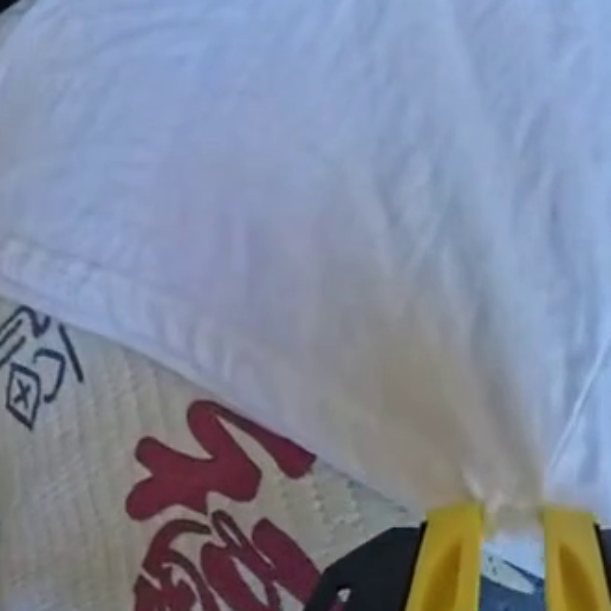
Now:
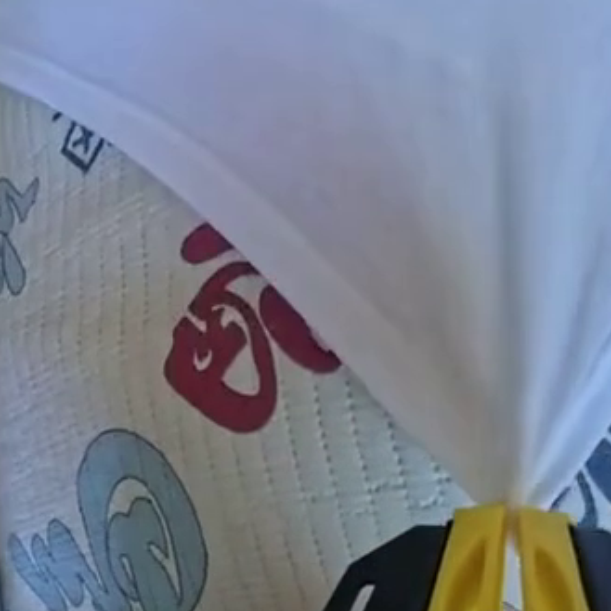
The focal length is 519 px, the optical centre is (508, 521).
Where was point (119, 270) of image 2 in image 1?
[77, 529]
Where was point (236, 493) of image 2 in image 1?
out of view
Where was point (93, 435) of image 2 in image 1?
out of view
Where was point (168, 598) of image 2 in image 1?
out of view
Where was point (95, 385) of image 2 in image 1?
out of view
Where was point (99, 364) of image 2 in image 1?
out of view
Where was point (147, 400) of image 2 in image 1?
out of view
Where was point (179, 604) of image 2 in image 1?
out of view
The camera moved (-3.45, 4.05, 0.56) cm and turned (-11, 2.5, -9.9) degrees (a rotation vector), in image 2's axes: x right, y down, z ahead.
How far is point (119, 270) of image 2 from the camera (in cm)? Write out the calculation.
Match in image 1: (77, 529)
Lens distortion: too large to triangulate
Depth by eye ~ 17.1 cm
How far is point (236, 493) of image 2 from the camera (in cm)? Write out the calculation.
Match in image 1: out of view, so can't triangulate
Depth by eye ~ 19.3 cm
